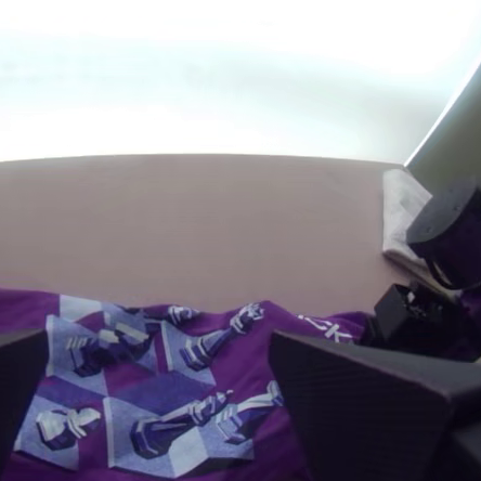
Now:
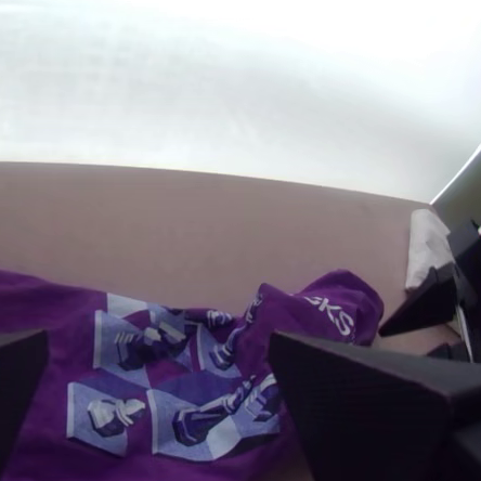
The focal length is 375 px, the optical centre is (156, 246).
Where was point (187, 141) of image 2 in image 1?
[148, 130]
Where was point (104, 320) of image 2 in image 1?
[56, 325]
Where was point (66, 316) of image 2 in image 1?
[17, 323]
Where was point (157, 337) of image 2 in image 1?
[114, 339]
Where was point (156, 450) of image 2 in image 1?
[112, 463]
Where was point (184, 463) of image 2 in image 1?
[143, 478]
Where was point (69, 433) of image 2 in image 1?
[17, 446]
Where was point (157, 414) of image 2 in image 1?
[113, 425]
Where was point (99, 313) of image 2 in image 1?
[50, 318]
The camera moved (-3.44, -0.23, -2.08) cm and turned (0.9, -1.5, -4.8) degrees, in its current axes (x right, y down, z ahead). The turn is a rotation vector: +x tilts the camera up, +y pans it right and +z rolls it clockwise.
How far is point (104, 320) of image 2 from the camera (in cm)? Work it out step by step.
Same point in image 1: (56, 325)
Lens distortion: too large to triangulate
Depth ≈ 30.6 cm
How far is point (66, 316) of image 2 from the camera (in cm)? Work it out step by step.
Same point in image 1: (17, 323)
Lens distortion: too large to triangulate
Depth ≈ 30.7 cm
